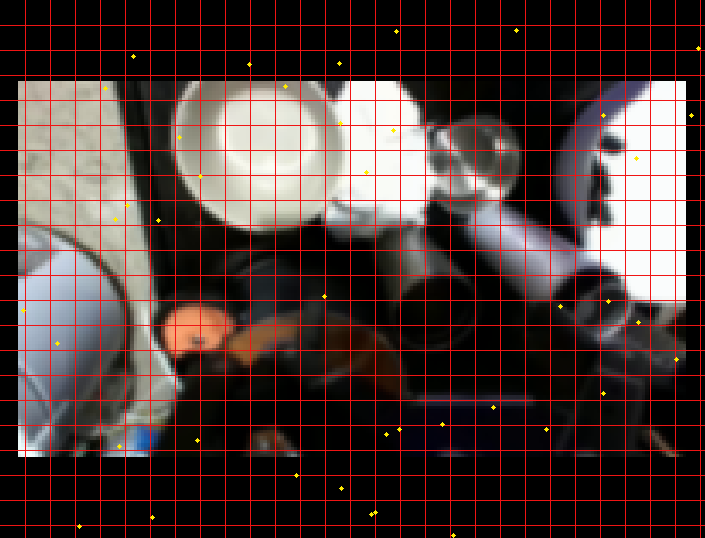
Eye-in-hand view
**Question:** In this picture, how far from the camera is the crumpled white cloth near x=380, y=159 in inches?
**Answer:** about 16.9in

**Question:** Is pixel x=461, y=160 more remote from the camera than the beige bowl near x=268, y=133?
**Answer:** yep

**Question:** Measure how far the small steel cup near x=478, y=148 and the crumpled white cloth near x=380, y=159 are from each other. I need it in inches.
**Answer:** about 5.3in

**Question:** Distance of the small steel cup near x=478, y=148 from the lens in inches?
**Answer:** about 18.6in

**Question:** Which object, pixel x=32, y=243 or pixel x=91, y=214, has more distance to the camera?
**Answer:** pixel x=91, y=214

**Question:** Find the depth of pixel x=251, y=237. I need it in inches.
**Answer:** about 19.1in

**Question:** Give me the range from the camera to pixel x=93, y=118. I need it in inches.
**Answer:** about 17.5in

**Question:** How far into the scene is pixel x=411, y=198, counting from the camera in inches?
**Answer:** about 17.5in

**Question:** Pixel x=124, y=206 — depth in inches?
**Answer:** about 19.3in

